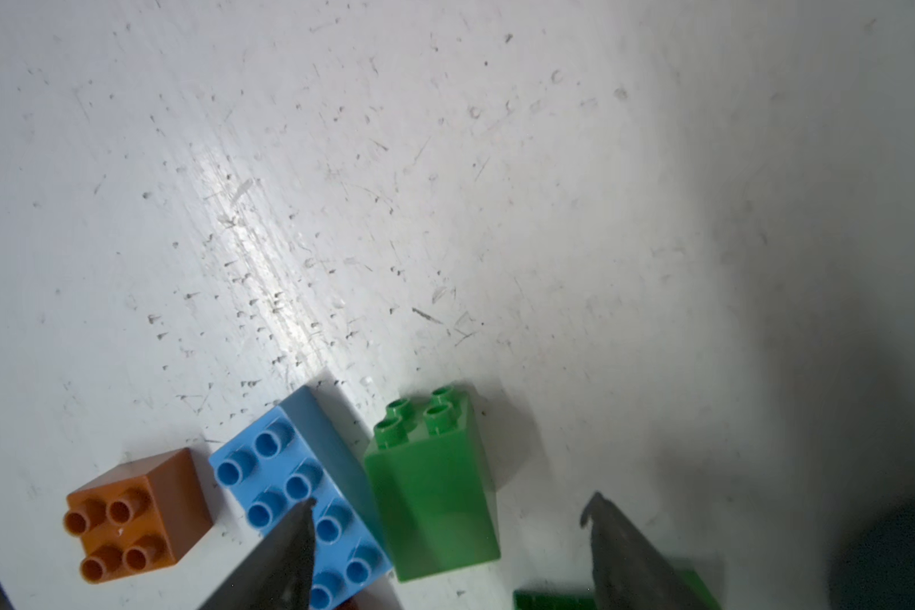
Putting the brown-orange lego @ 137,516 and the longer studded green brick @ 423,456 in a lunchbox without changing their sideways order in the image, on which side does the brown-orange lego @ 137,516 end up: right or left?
left
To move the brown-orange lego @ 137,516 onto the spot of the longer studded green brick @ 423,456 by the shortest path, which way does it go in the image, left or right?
right
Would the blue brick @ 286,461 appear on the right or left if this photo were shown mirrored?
right
